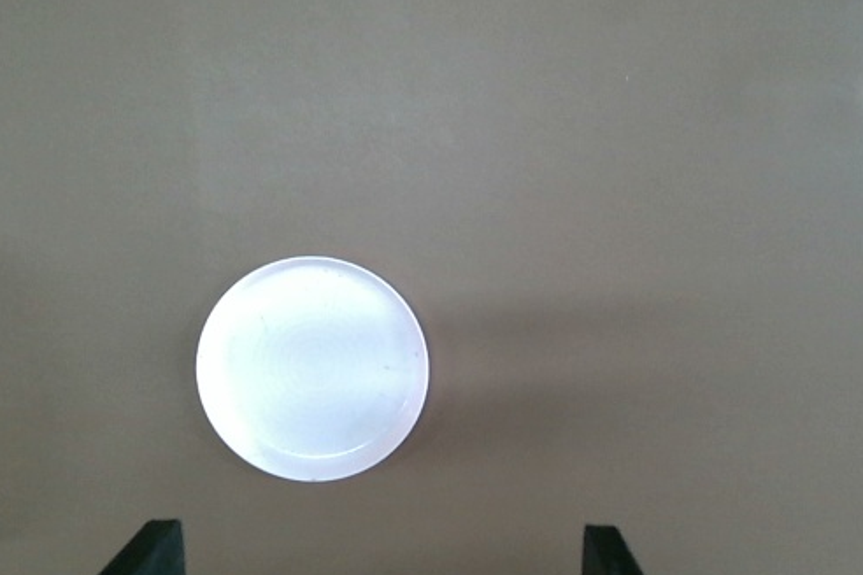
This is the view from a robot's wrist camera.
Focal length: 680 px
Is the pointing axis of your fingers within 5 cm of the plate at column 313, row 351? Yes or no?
No
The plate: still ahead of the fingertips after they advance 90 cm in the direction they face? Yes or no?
No
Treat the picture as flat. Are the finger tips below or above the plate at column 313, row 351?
Below
